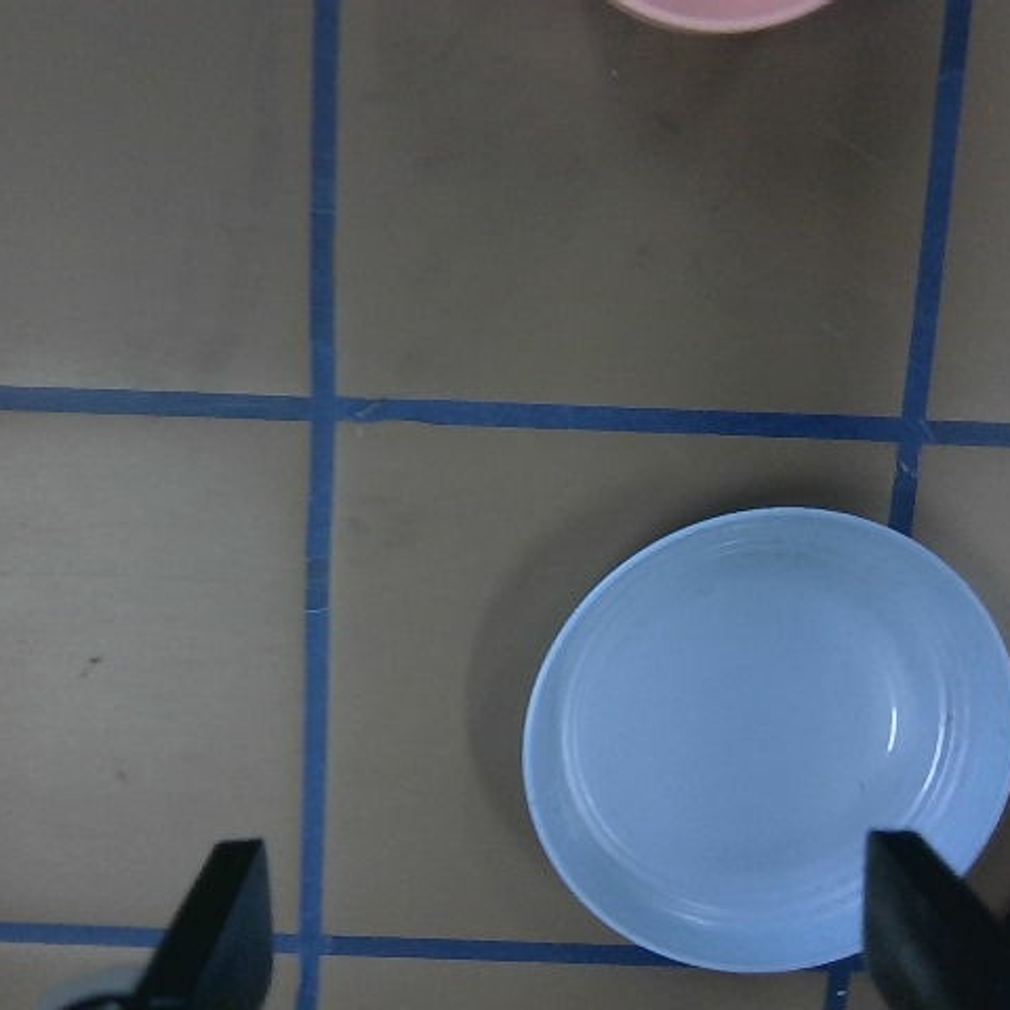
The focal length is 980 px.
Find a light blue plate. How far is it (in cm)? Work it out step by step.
Position in the image: (781, 684)
Endpoints: (571, 885), (967, 585)
Span in pixels = √((967 − 571)² + (885 − 585)²) = 497 px
Actual span ≈ 20.1 cm
Distance = focal length × actual span ÷ span in pixels = 980 × 20.1 ÷ 497 = 39.6 cm
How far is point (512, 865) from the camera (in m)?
0.430
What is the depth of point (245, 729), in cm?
41.9
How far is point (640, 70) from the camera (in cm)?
37.3
